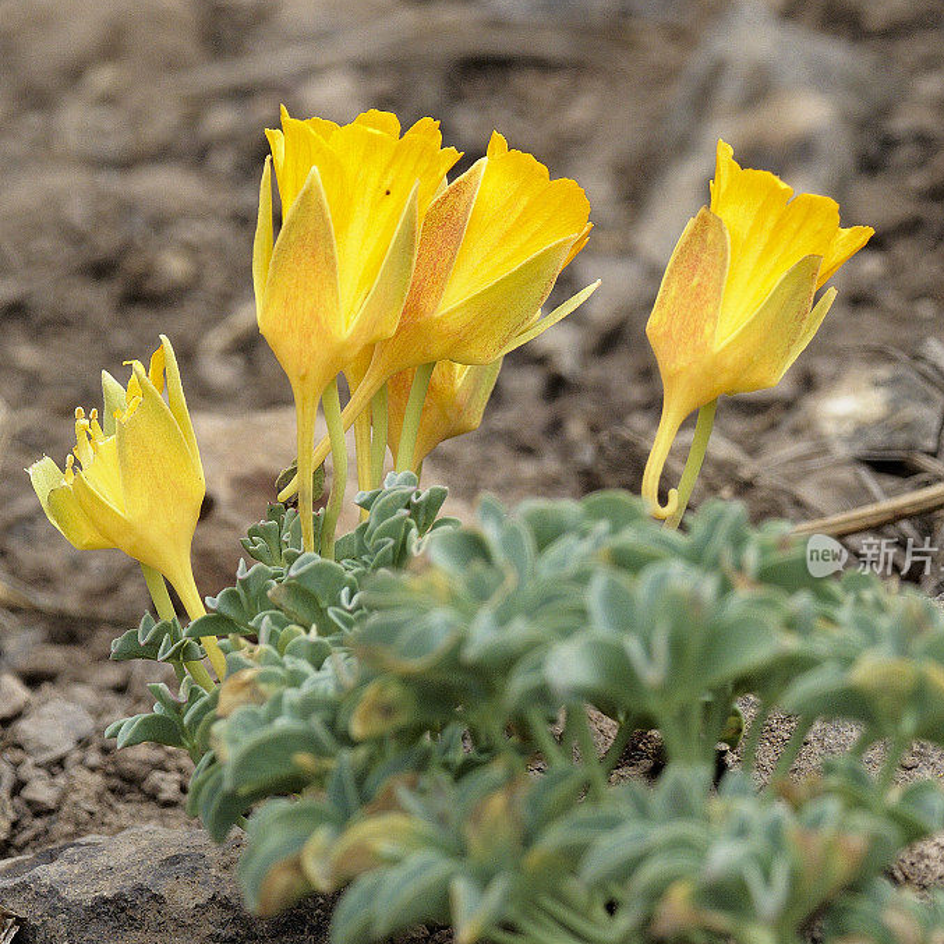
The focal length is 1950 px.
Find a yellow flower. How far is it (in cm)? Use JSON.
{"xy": [741, 294], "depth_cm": 15.8}
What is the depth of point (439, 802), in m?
0.125
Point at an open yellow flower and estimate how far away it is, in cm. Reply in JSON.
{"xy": [340, 257], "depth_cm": 15.2}
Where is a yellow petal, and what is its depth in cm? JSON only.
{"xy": [306, 293], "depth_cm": 15.0}
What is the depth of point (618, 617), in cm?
12.2
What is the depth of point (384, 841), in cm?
12.3
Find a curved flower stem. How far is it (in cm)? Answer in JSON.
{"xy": [338, 467], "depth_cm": 16.2}
